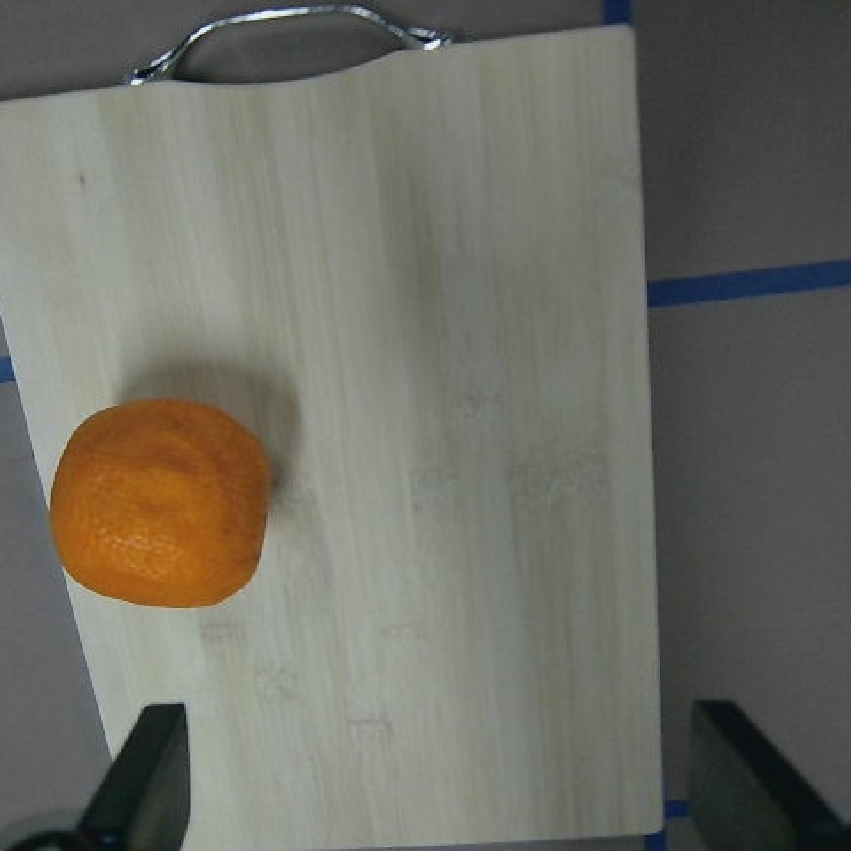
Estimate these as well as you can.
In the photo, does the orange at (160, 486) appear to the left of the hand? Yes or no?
Yes

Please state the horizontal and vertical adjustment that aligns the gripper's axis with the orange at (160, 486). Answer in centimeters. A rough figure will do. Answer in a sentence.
In the gripper's frame, pointing the fingers straight at the orange at (160, 486) calls for a shift of 8 cm left and 3 cm up.

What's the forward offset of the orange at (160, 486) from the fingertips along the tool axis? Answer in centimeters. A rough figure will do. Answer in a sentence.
The approach depth from the fingertips to the orange at (160, 486) is about 10 cm.

